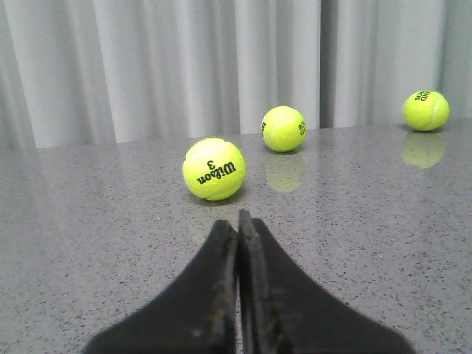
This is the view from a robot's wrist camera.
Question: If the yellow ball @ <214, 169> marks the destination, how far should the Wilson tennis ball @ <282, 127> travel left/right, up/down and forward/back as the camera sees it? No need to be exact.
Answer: left 9 centimetres, then down 6 centimetres, then back 15 centimetres

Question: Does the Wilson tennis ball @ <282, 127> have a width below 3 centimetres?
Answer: no

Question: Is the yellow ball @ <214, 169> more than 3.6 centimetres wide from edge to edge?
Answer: yes

